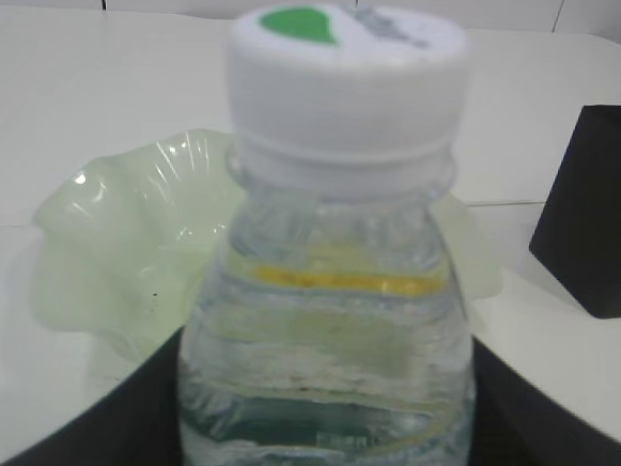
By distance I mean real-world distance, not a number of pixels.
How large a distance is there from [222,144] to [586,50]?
0.803 metres

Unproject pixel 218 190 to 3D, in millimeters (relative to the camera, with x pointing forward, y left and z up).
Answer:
(336, 59, 27)

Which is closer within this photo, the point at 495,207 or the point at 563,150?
the point at 495,207

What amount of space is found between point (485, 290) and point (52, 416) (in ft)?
0.650

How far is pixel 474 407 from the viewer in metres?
0.096

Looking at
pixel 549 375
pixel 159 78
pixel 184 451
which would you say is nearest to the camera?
pixel 184 451

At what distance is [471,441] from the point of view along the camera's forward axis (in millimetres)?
97

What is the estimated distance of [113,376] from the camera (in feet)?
0.797

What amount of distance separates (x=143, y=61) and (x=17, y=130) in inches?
8.72

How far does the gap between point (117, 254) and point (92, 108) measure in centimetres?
28.0

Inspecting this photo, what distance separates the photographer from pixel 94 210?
27.4cm

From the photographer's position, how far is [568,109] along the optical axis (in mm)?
626

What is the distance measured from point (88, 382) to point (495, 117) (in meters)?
0.502

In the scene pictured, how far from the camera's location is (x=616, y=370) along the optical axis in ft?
0.906

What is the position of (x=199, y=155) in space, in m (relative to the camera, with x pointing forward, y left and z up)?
(0.333, 0.070, 0.049)

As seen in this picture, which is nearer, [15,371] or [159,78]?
[15,371]

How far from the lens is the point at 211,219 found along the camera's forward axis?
33.1 cm

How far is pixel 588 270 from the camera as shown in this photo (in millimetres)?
311

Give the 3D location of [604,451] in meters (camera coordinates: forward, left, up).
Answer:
(0.073, -0.040, -0.030)

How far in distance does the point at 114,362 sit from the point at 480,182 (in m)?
0.325

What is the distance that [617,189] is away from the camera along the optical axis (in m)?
0.286

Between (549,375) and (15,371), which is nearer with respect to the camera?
(15,371)

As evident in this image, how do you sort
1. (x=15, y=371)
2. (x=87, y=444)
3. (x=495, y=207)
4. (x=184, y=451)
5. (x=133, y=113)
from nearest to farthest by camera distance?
(x=87, y=444), (x=184, y=451), (x=15, y=371), (x=495, y=207), (x=133, y=113)
